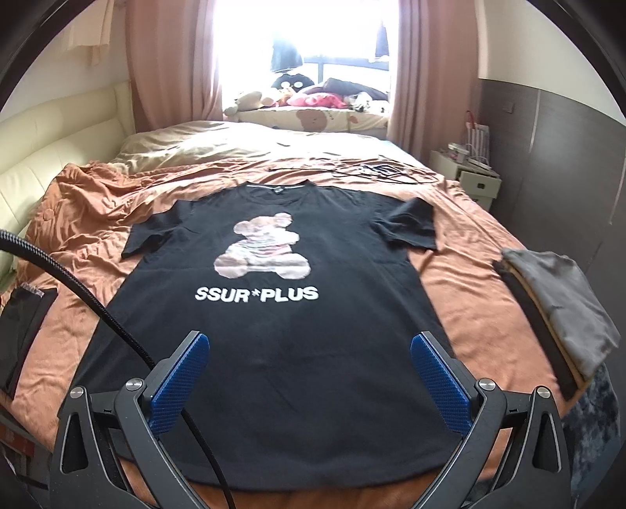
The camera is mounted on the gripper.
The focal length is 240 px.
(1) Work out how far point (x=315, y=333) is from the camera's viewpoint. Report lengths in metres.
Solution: 0.320 m
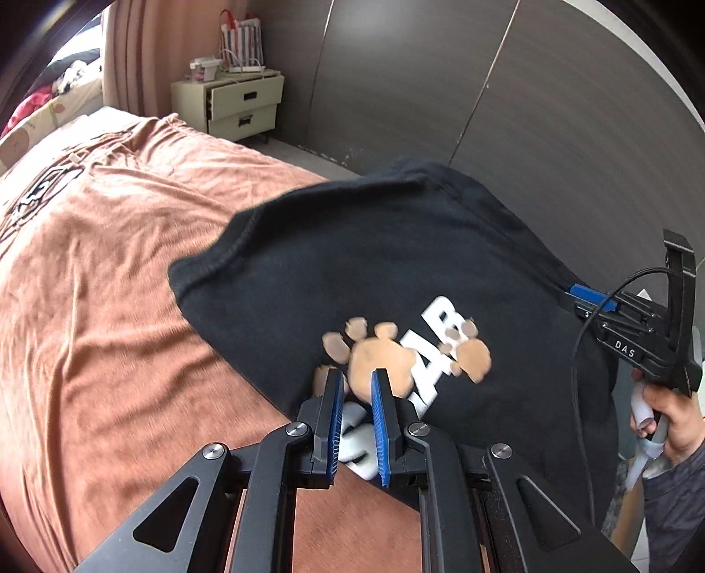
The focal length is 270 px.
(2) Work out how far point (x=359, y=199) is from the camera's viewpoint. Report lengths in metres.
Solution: 0.214 m
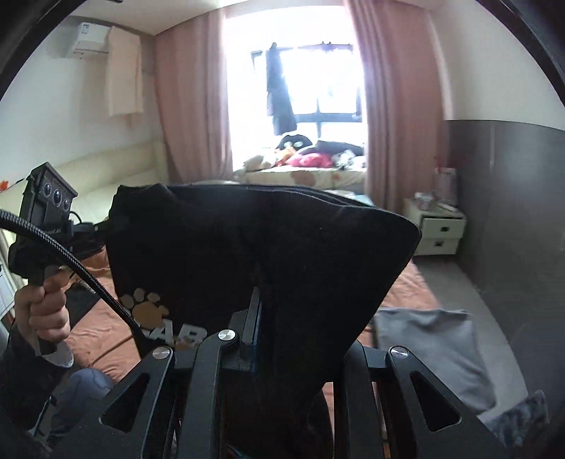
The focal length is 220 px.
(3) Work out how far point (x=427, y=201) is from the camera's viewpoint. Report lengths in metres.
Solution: 1.367 m
